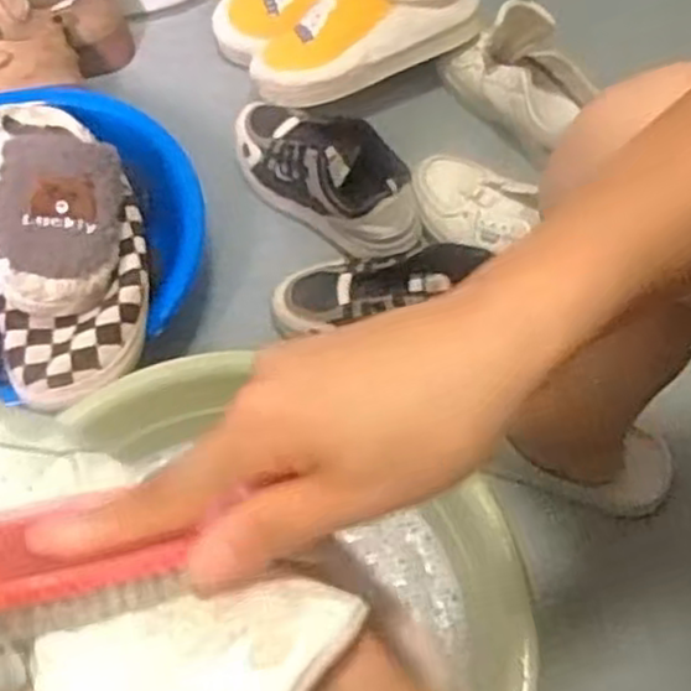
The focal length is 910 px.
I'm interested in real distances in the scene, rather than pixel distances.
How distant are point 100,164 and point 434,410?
56.7 centimetres

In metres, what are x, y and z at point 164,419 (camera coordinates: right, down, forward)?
(-0.143, 0.057, 0.718)

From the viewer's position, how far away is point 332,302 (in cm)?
83.5

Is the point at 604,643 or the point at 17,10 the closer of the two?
the point at 604,643

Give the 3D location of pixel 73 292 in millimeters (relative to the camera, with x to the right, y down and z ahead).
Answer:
(-219, -43, 725)

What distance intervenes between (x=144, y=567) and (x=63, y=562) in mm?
25

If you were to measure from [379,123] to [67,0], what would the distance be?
14.19 inches

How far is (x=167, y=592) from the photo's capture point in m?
0.304

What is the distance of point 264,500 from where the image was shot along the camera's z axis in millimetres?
292

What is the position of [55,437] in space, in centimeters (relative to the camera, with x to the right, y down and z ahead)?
(-10.8, 3.4, 34.0)

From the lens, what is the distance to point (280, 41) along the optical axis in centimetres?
95.1

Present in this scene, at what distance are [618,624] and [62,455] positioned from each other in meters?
0.565

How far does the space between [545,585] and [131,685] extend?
566mm

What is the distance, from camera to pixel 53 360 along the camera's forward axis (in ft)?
2.369

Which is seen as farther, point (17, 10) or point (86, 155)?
point (17, 10)

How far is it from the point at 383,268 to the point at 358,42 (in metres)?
0.250

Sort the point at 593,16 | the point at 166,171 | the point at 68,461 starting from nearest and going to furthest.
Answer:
the point at 68,461 < the point at 166,171 < the point at 593,16

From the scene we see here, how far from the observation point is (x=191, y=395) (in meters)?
0.715

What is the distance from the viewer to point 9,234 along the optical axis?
0.728 meters

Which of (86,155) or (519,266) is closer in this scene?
(519,266)

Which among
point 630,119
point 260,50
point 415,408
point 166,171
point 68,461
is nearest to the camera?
point 415,408

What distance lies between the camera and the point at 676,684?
72.8 cm

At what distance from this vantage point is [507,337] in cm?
28.3
